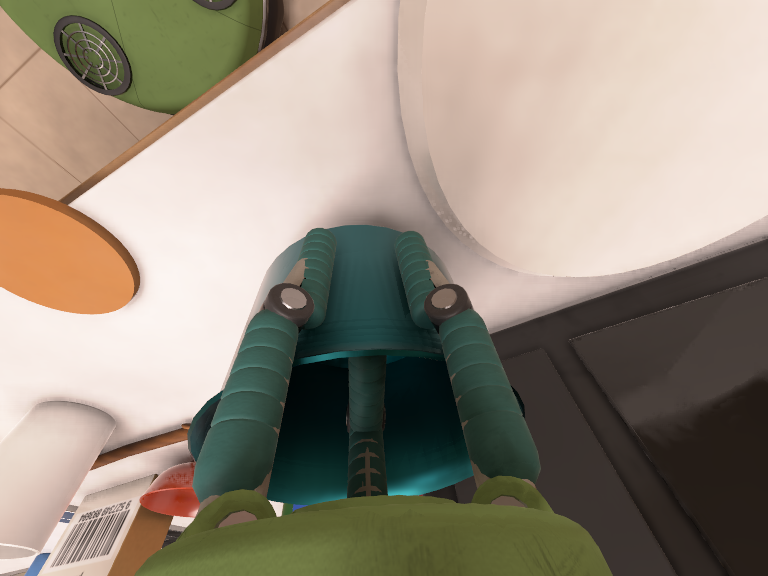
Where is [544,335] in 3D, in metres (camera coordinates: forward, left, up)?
(0.258, -0.142, -0.042)

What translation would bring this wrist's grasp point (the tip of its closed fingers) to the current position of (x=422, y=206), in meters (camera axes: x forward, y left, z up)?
(0.070, -0.034, 0.051)

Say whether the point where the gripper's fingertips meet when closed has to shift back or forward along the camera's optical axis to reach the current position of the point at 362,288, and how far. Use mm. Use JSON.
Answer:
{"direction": "back", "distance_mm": 19}

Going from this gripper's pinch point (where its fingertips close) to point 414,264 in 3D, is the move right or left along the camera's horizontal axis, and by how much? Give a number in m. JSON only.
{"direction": "right", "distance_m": 0.019}

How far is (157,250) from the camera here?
209 millimetres

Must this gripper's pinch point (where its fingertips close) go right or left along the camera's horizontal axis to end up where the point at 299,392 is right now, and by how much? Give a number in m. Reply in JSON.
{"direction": "left", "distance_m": 0.047}

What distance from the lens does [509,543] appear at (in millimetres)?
33

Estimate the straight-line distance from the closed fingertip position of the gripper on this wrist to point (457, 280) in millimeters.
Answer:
135

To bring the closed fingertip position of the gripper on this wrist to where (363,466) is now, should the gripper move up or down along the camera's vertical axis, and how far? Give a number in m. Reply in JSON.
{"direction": "down", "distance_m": 0.067}

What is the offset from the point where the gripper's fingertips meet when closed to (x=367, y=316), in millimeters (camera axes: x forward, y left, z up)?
(-31, -2, -14)

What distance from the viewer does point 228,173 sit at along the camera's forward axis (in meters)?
0.178

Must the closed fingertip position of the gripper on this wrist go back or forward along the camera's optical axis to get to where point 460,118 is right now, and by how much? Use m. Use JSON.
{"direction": "forward", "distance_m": 0.021}

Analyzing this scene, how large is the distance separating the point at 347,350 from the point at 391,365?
0.148 meters

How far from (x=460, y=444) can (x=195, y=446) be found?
123 millimetres

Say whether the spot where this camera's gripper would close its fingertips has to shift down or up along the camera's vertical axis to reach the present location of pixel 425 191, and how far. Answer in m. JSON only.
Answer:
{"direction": "up", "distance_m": 0.057}

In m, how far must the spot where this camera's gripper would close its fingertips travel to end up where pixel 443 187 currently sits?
0.083

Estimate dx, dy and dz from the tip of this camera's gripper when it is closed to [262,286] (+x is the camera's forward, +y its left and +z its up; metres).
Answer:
(0.018, 0.054, -0.004)

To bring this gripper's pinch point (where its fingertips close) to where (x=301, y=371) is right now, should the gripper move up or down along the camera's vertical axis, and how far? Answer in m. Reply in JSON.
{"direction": "down", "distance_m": 0.062}

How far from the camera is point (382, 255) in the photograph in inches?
5.15
